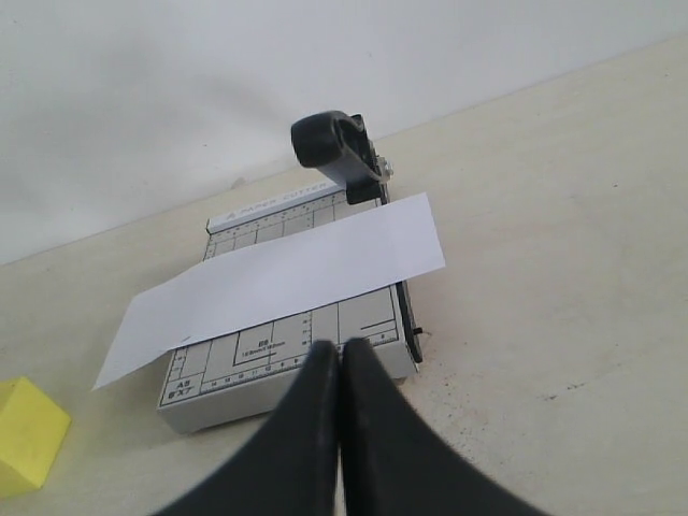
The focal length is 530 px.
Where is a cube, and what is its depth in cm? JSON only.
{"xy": [34, 425], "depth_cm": 40.3}
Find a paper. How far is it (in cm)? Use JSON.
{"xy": [345, 258], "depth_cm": 41.2}
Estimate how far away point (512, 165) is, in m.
0.499
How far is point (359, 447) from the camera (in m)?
0.078
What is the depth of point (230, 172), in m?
0.656
